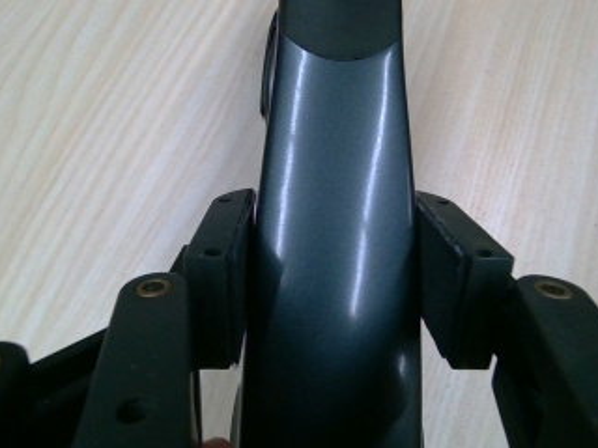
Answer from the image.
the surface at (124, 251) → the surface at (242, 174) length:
0.06 m.
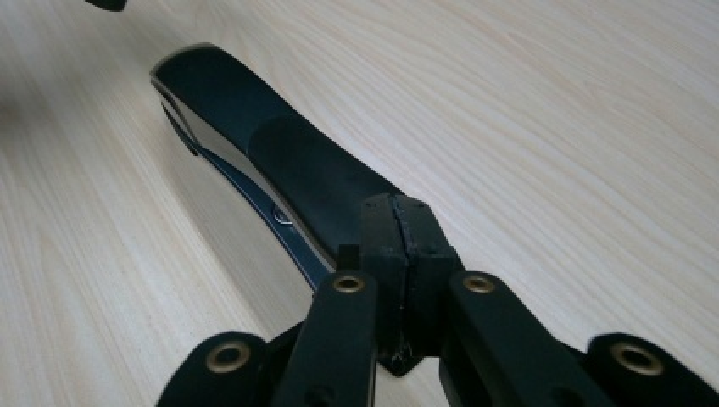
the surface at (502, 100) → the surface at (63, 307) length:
0.31 m.
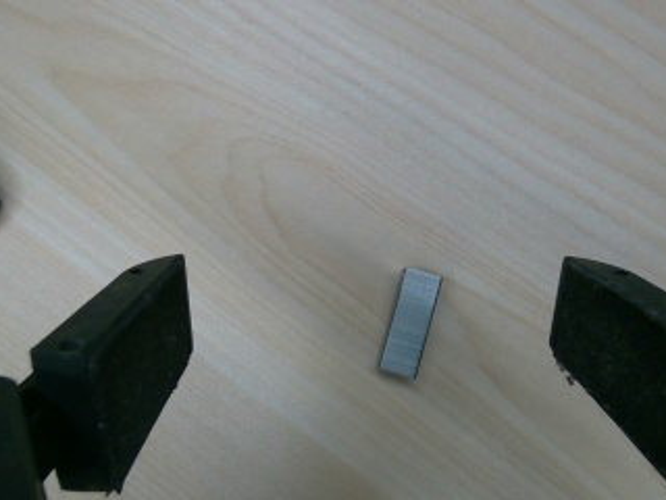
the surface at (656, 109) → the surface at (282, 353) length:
0.16 m.
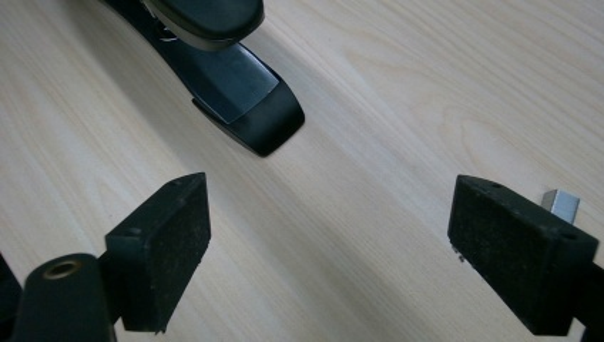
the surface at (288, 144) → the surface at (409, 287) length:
0.11 m.
